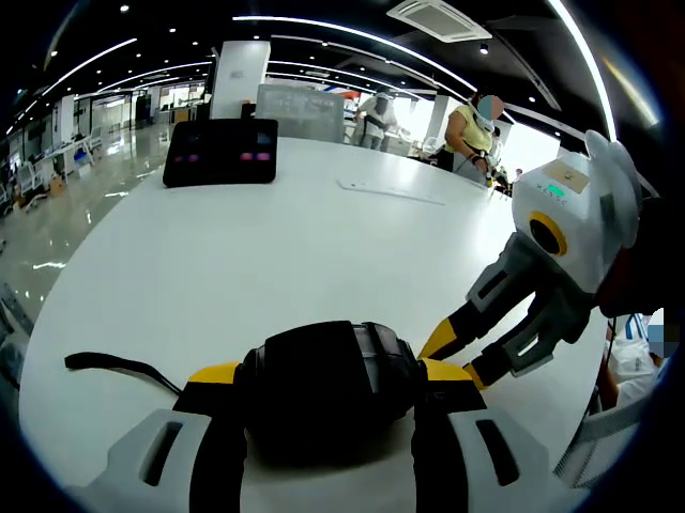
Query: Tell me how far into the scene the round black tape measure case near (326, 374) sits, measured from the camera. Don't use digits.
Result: seven centimetres
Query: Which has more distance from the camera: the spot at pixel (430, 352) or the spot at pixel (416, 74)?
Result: the spot at pixel (416, 74)
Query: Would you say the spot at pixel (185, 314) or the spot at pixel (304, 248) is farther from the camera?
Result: the spot at pixel (304, 248)
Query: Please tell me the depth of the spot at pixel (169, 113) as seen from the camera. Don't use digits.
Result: three hundred forty-two centimetres
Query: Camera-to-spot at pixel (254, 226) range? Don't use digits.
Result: twenty-nine centimetres
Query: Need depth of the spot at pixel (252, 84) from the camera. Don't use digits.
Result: three hundred seventy-three centimetres
